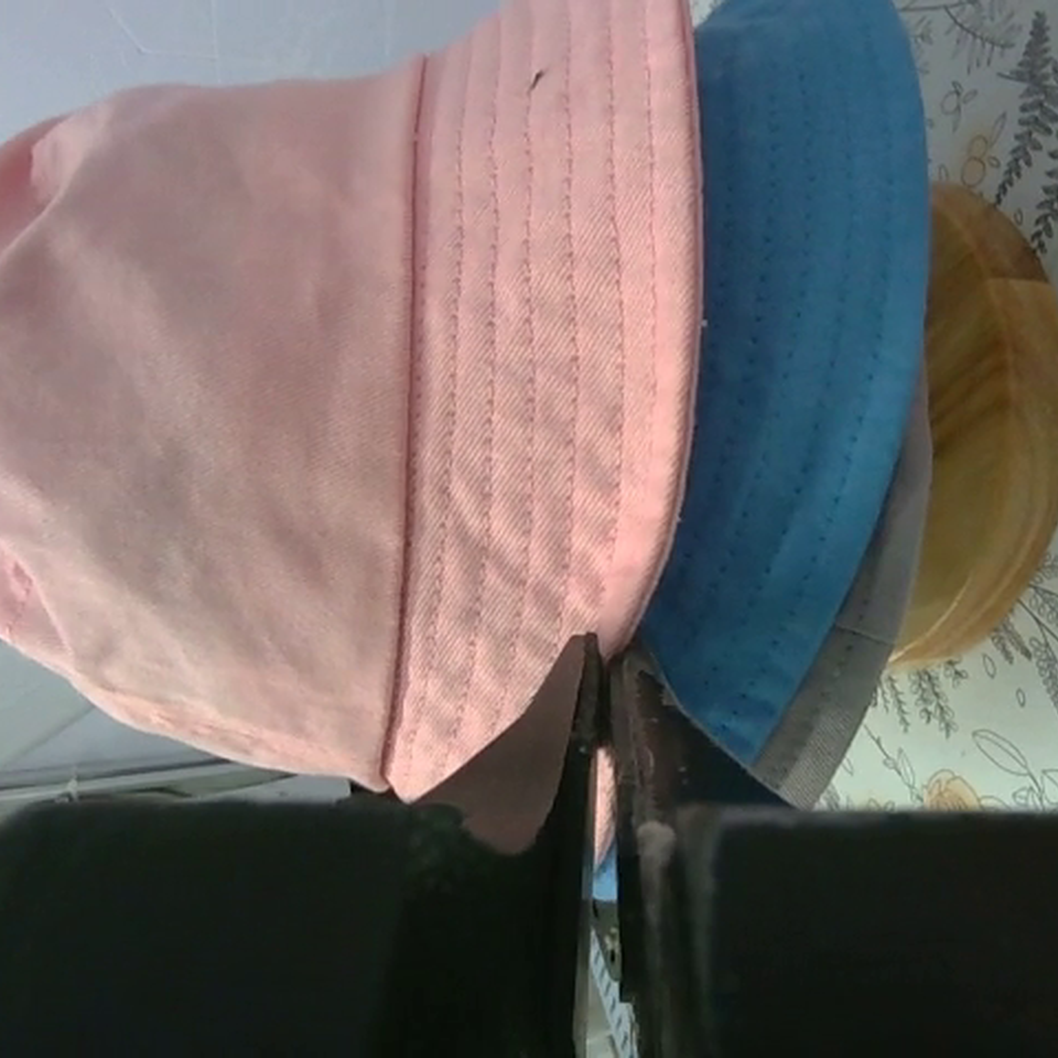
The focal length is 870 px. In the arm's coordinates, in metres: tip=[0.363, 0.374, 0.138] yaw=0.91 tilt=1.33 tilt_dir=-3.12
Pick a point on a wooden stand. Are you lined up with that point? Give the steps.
Wooden stand: pixel (995, 336)
Going straight down, the gripper lands at: (610, 646)
Offset right in the picture ~ -0.022 m, after correcting for the viewing angle (in raw pixels, the point is right of the landing spot)
Offset up in the picture ~ 0.066 m
Picture right, in the arm's axes = (cos(yaw), sin(yaw)) = (cos(0.91), sin(0.91)) = (0.614, 0.790)
Picture up, in the arm's axes = (-sin(yaw), cos(yaw)) = (-0.790, 0.614)
Move = offset right * picture right + offset up * picture up = -0.022 * (0.614, 0.790) + 0.066 * (-0.790, 0.614) = (-0.066, 0.023) m
Target = tip + move = (0.363, 0.374) + (-0.066, 0.023) = (0.297, 0.397) m
Length of the move = sqrt((-0.066)**2 + 0.023**2) = 0.070 m
Lined up (within 0.02 m)? 0.070 >= 0.02, so no
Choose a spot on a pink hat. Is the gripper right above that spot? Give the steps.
Pink hat: pixel (300, 375)
Going straight down, the gripper lands at: (610, 646)
Offset right in the picture ~ -0.021 m
Offset up in the picture ~ 0.047 m
Picture right, in the arm's axes = (cos(yaw), sin(yaw)) = (cos(0.91), sin(0.91)) = (0.614, 0.790)
Picture up, in the arm's axes = (-sin(yaw), cos(yaw)) = (-0.790, 0.614)
Move = offset right * picture right + offset up * picture up = -0.021 * (0.614, 0.790) + 0.047 * (-0.790, 0.614) = (-0.050, 0.012) m
Target = tip + move = (0.363, 0.374) + (-0.050, 0.012) = (0.313, 0.386) m
Length of the move = sqrt((-0.050)**2 + 0.012**2) = 0.051 m
Lined up (within 0.02 m)? 0.051 >= 0.02, so no
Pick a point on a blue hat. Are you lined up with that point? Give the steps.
Blue hat: pixel (810, 87)
Going straight down, the gripper lands at: (610, 646)
Offset right in the picture ~ 0.019 m
Offset up in the picture ~ 0.092 m
Picture right, in the arm's axes = (cos(yaw), sin(yaw)) = (cos(0.91), sin(0.91)) = (0.614, 0.790)
Picture up, in the arm's axes = (-sin(yaw), cos(yaw)) = (-0.790, 0.614)
Move = offset right * picture right + offset up * picture up = 0.019 * (0.614, 0.790) + 0.092 * (-0.790, 0.614) = (-0.061, 0.071) m
Target = tip + move = (0.363, 0.374) + (-0.061, 0.071) = (0.302, 0.445) m
Length of the move = sqrt((-0.061)**2 + 0.071**2) = 0.094 m
Lined up (within 0.02 m)? 0.094 >= 0.02, so no
